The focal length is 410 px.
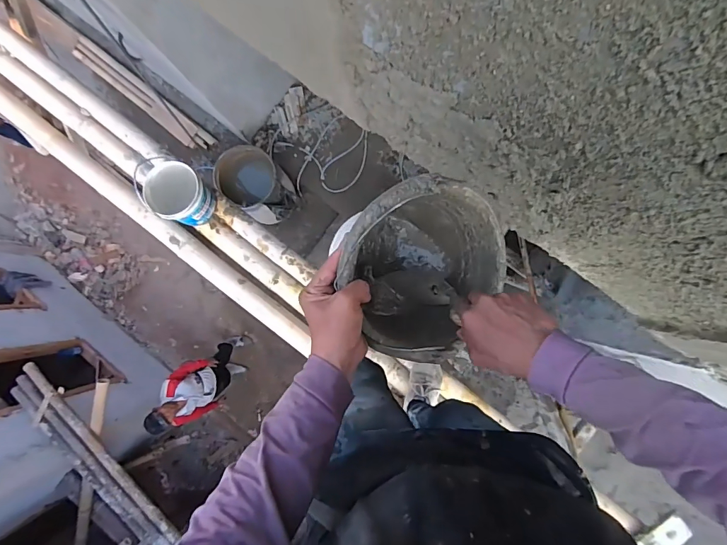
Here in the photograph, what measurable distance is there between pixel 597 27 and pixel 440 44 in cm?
22.0

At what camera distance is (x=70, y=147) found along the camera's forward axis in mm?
1518

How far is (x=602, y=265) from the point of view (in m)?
0.843

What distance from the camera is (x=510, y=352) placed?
436 mm

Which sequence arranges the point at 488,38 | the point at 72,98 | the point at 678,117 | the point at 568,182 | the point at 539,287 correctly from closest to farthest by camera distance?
the point at 678,117, the point at 488,38, the point at 568,182, the point at 72,98, the point at 539,287

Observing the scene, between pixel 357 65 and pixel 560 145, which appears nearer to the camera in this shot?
pixel 560 145

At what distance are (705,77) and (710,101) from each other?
26 millimetres

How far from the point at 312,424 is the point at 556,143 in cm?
47.8

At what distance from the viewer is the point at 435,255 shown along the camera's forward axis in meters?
0.662

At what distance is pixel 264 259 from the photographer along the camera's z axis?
4.859 ft

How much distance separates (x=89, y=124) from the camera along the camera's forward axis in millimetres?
1557

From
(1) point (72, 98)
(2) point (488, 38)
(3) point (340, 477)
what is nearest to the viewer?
(2) point (488, 38)

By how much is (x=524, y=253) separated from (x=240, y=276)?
1.316 metres

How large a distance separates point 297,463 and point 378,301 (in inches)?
11.95

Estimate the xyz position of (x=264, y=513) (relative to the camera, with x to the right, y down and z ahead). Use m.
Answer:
(-0.092, 0.221, 0.375)

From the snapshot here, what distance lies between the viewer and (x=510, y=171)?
27.94 inches

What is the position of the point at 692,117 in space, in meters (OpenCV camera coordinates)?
(0.300, -0.141, 0.382)

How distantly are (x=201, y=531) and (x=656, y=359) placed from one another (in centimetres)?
136.1

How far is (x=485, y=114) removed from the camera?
2.017 ft

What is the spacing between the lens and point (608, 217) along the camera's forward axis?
2.147 feet

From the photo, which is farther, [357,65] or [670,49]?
[357,65]

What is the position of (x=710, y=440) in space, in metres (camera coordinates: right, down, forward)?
(0.263, 0.128, 0.321)

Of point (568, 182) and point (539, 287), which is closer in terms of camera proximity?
point (568, 182)
